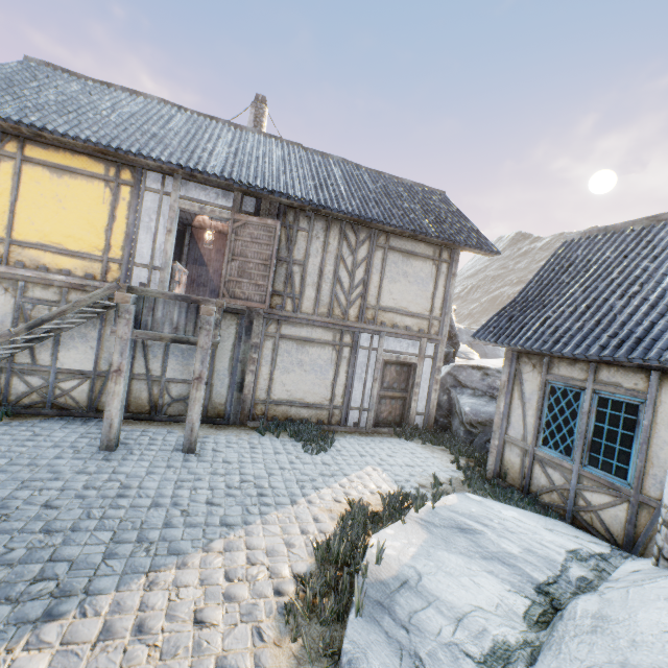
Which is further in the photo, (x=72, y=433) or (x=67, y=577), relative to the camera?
(x=72, y=433)

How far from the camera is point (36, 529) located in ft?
12.7

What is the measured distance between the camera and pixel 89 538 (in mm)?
3871

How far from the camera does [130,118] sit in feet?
27.3

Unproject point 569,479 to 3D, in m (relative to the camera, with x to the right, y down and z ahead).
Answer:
(4.06, 2.51, 5.77)

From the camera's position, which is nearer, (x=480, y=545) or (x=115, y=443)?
(x=480, y=545)

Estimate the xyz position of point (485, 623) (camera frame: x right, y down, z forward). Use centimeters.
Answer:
(131, 249, 287)

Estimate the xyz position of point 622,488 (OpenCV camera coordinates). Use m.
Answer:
(4.32, 2.32, 5.00)

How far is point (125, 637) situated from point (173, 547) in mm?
1132

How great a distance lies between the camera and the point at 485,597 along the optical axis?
327 cm

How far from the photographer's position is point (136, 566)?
140 inches

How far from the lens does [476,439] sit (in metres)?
9.38

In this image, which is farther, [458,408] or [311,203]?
[458,408]

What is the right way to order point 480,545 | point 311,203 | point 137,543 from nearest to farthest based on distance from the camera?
point 137,543 < point 480,545 < point 311,203

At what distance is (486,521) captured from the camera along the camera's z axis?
4.78m

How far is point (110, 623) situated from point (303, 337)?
6650mm

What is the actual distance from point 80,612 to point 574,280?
9157mm

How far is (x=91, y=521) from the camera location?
4.16 metres

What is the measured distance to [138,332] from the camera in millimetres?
6152

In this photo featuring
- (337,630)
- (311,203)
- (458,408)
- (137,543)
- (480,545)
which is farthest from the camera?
(458,408)

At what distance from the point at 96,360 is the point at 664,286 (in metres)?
11.0

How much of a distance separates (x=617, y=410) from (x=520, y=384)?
1.82m

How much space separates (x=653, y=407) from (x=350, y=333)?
6298 millimetres
